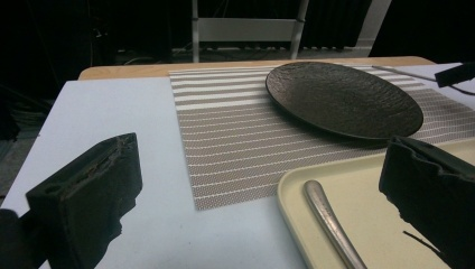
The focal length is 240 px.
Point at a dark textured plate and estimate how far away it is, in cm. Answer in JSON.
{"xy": [334, 95], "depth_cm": 35.9}
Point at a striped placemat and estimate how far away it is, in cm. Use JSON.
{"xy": [247, 142], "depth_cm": 27.0}
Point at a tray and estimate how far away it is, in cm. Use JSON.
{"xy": [373, 225], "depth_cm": 19.7}
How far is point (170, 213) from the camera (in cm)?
19.4
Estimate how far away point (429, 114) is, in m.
0.36
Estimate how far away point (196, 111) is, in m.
0.31
